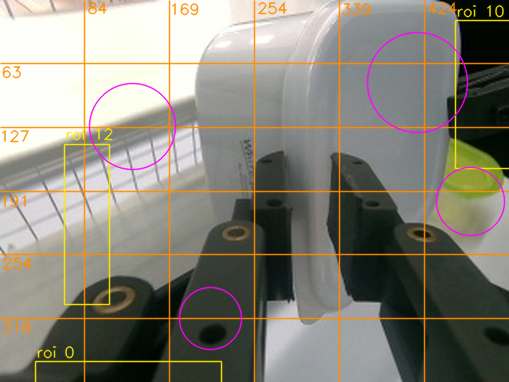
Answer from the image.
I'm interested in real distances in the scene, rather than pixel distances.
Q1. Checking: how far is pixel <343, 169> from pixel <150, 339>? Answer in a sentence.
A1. Pixel <150, 339> lies at a distance from pixel <343, 169> of about 6.7 cm.

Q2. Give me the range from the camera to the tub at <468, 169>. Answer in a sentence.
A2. From the viewpoint of this photo, the tub at <468, 169> is 37.7 cm away.

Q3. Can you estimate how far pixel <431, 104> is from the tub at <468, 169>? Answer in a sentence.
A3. The distance separating the tub at <468, 169> and pixel <431, 104> is roughly 25.3 cm.

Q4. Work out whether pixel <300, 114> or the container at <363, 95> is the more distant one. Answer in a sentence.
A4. Checking pixel <300, 114> against the container at <363, 95>, the farther from the camera turns out to be the container at <363, 95>.

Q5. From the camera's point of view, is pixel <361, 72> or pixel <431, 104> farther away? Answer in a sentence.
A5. Comparing pixel <361, 72> and pixel <431, 104>, the more distant object is pixel <431, 104>.

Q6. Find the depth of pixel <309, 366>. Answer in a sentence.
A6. Seen from the camera, pixel <309, 366> lies at a depth of 27.5 cm.

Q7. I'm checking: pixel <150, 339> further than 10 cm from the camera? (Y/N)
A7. N

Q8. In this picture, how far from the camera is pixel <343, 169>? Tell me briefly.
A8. Pixel <343, 169> lies at roughly 10.0 cm from the camera.

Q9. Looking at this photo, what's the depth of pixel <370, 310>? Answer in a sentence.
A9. From the viewpoint of this photo, pixel <370, 310> is 31.1 cm away.

